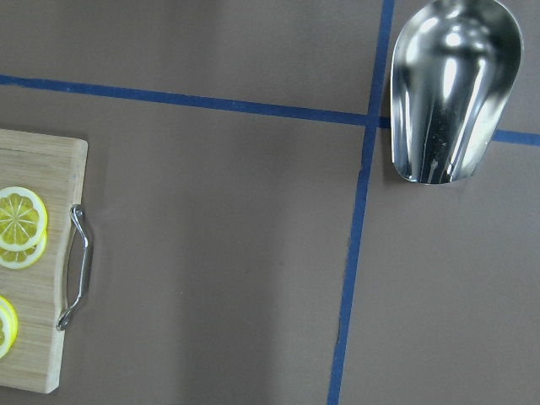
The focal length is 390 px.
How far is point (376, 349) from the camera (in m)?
0.347
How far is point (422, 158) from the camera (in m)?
0.325
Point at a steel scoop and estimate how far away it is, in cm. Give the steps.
Pixel: (458, 51)
Endpoints: (391, 91), (510, 91)
Apparent size = 510 - 391 = 119 px
Physical size ≈ 9.0 cm
Distance from the camera = focal length × physical size / apparent size = 390 × 9.0 / 119 = 29.5 cm
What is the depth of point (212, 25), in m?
0.360
